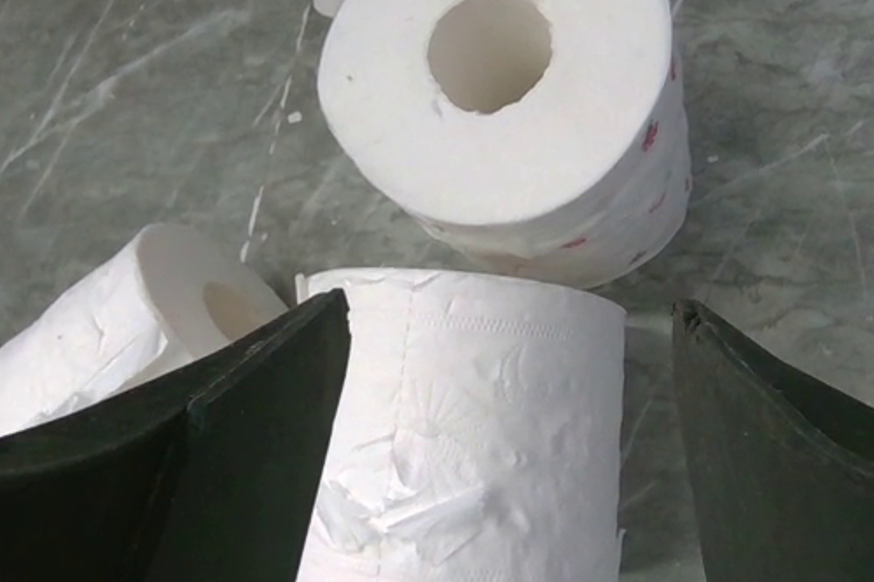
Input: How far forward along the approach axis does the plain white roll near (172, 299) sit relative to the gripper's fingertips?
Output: roughly 0.062 meters
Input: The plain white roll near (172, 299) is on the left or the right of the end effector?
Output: left
